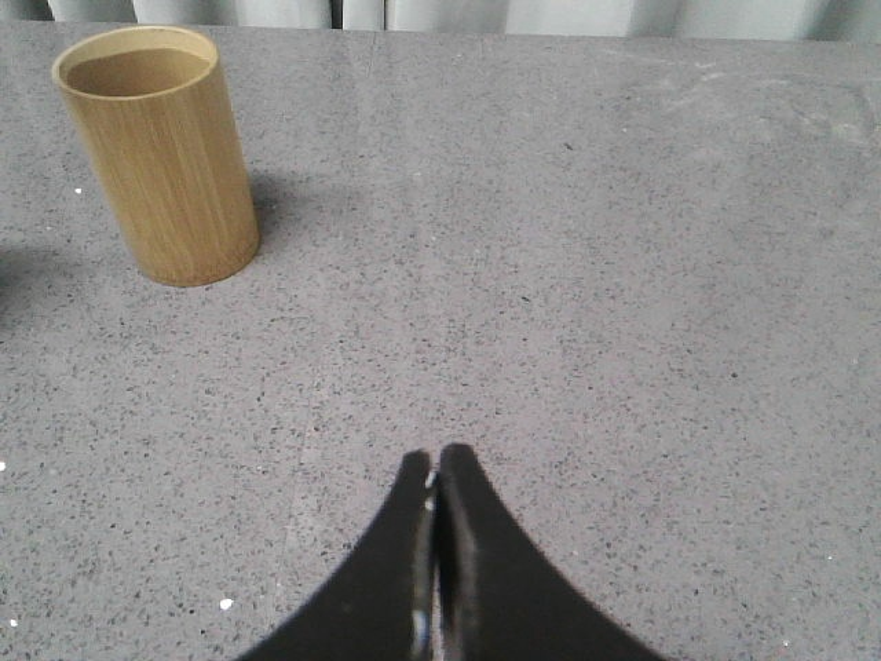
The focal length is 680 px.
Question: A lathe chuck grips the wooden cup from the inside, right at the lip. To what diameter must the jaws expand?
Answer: About 7.7 centimetres

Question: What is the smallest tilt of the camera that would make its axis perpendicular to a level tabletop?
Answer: About 42 degrees

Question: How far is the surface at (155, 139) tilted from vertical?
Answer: About 1 degree

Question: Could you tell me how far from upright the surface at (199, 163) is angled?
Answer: About 2 degrees

